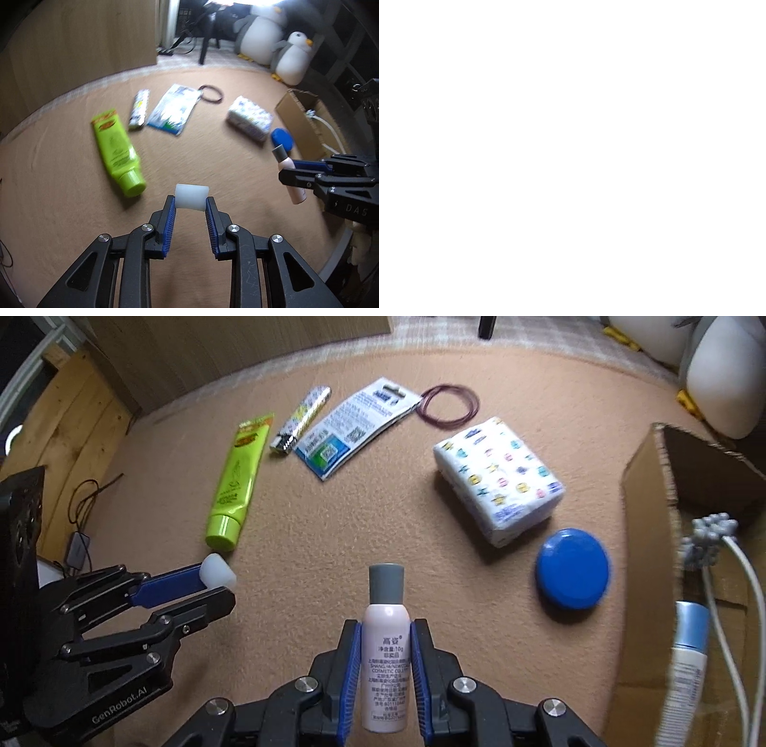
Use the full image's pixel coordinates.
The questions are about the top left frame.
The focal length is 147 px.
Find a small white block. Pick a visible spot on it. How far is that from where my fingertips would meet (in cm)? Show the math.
Where the fingertips would meet: at (189, 200), depth ≈ 13.1 cm
Small white block: at (191, 196), depth ≈ 11.6 cm
Forward = object depth - fingertip depth = 11.6 - 13.1 = -1.5 cm
Right of the fingertips ≈ 0.1 cm
Down from the fingertips ≈ -0.7 cm
Total distance = sqrt(forward^2 + right^2 + down^2) = sqrt((-1.5)^2 + 0.1^2 + (-0.7)^2) = 1.7 cm
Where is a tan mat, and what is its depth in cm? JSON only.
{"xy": [71, 190], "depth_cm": 15.3}
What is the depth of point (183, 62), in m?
0.31
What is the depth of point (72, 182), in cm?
15.8
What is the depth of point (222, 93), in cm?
26.7
